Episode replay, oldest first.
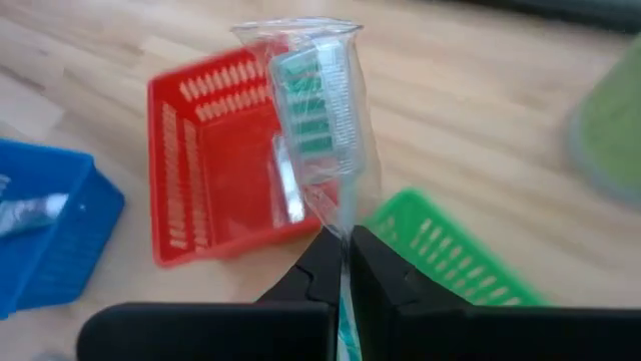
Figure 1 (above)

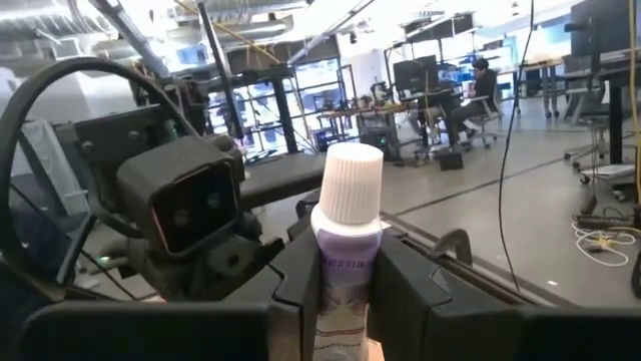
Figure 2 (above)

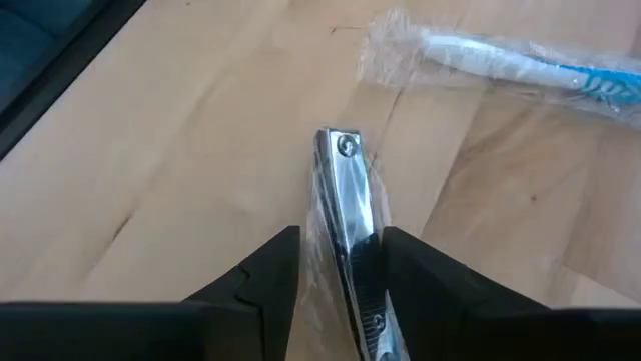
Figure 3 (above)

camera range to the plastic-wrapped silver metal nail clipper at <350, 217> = 10cm
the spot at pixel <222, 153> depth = 11cm
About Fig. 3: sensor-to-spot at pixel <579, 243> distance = 11cm
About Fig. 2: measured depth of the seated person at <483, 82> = 465cm
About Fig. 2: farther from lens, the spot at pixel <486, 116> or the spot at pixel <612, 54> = The spot at pixel <486, 116>
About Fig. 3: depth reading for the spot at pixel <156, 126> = 12cm
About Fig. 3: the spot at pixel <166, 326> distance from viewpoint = 3cm
